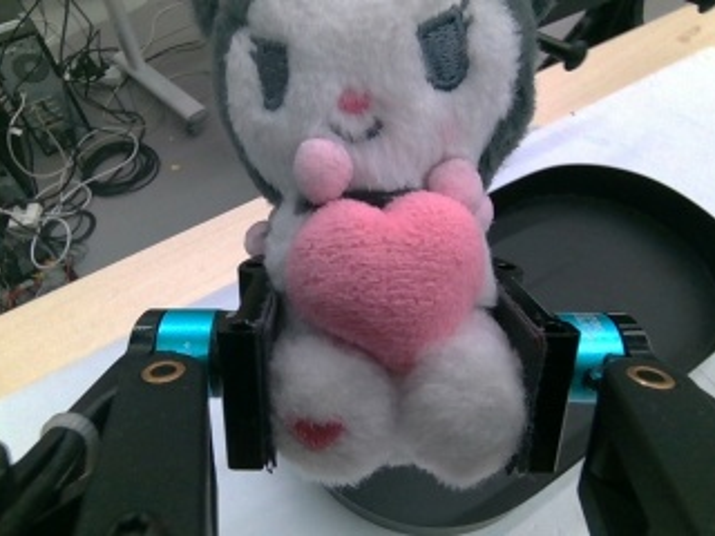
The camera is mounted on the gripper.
Prompt: Estimate the distance from the camera to the fluffy cloth plush toy located at (380, 278).
Response: 2.7 in

Prompt: Between the surface at (693, 43) and the surface at (331, 215), which is at greater depth?
Response: the surface at (693, 43)

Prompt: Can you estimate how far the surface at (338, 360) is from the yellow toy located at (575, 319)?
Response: can't see any yellow toy

